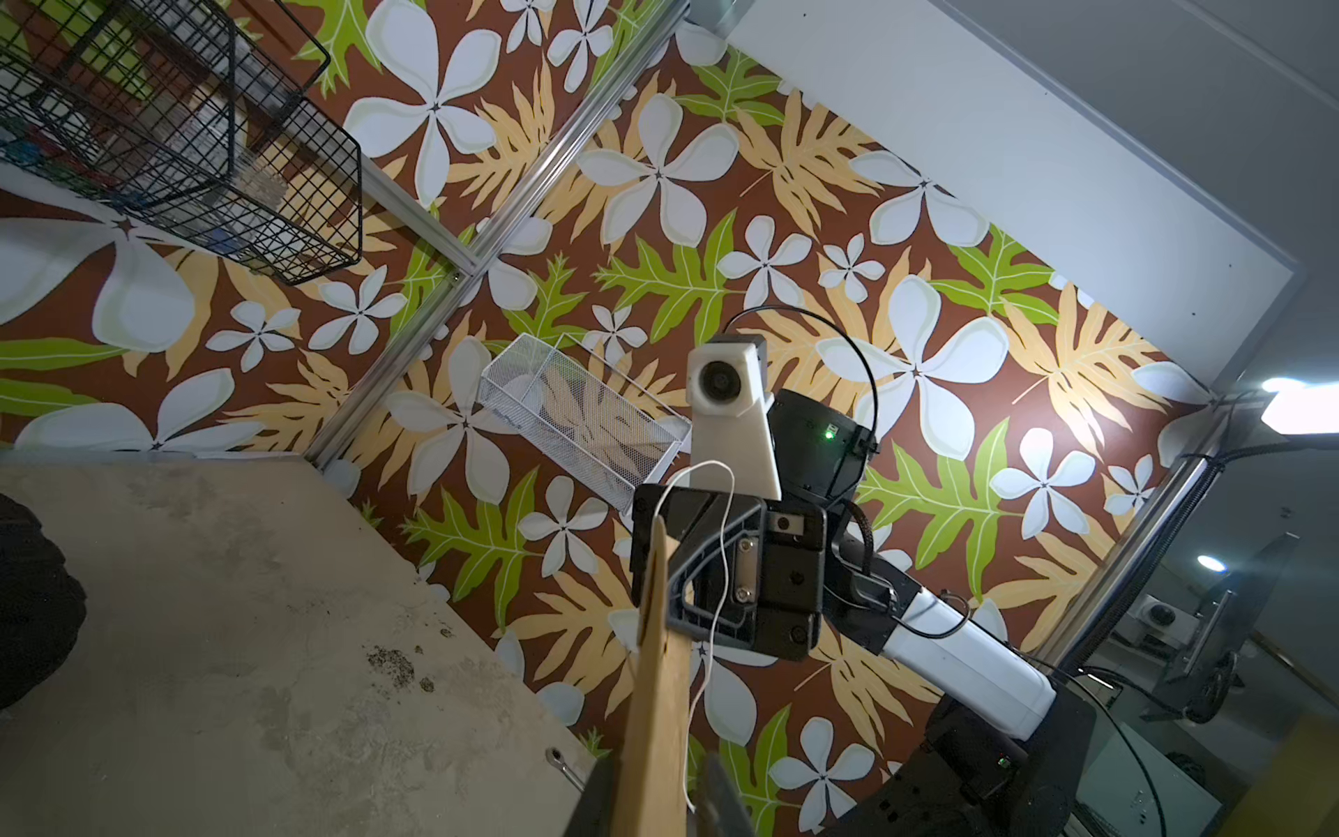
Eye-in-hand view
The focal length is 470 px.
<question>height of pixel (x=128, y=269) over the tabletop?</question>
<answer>173mm.</answer>
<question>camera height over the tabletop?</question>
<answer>381mm.</answer>
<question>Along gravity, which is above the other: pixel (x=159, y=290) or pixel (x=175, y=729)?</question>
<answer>Pixel (x=159, y=290).</answer>
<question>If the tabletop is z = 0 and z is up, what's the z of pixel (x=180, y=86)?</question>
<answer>328mm.</answer>
